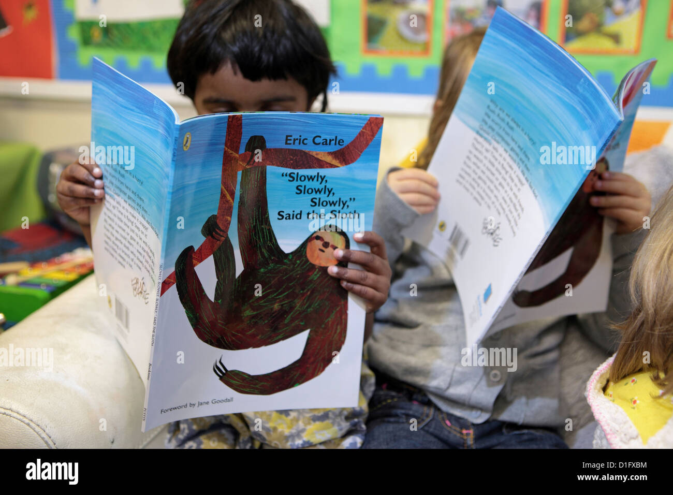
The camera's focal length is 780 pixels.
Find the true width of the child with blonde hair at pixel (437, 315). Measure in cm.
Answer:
Close to 24.3 cm.
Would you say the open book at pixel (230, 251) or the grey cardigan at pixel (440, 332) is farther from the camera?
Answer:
I'd go with the grey cardigan.
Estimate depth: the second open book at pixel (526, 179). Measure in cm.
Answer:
67.4 cm or so.
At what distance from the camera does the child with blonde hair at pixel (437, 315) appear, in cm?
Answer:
The child with blonde hair at pixel (437, 315) sits about 87.2 cm away.
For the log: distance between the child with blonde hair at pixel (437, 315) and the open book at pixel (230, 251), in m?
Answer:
I get 0.290 m.
